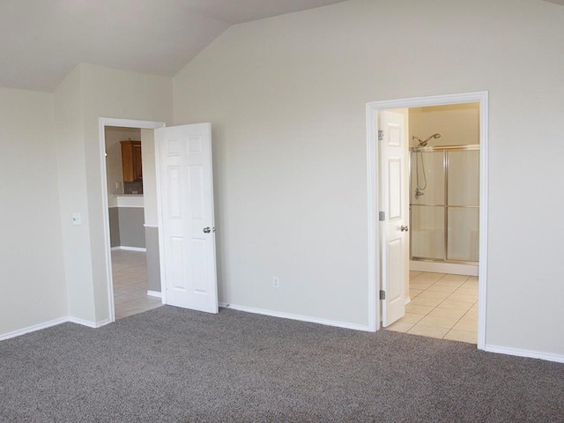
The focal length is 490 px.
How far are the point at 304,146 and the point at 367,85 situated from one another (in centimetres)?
82

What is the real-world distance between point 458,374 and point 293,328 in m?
1.62

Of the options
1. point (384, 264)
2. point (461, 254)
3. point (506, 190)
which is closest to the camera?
point (506, 190)

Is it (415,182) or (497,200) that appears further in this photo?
(415,182)

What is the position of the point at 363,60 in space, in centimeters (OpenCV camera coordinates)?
(72, -133, 429)

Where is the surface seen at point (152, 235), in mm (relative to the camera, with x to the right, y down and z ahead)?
(-1565, 292, 5844)

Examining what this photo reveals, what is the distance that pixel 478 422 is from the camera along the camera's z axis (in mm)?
2863

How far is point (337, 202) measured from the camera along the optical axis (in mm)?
4539

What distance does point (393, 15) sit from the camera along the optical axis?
4102 mm

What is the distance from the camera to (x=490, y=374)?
11.5 ft

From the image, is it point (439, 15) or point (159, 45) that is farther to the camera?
point (159, 45)

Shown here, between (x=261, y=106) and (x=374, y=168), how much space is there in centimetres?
137

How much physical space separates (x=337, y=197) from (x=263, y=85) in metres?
1.38

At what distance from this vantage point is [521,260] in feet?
12.3

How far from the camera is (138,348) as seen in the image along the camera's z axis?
165 inches

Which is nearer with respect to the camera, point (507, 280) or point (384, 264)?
point (507, 280)

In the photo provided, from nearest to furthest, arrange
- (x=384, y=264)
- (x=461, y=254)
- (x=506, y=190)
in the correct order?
(x=506, y=190) < (x=384, y=264) < (x=461, y=254)

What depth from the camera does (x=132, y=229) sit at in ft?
30.9

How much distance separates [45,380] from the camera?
361 cm

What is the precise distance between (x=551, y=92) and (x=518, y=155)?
1.64ft

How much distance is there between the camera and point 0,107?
4434 millimetres

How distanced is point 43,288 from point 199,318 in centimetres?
157

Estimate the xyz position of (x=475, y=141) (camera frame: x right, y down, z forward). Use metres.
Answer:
(2.73, -0.99, 6.85)
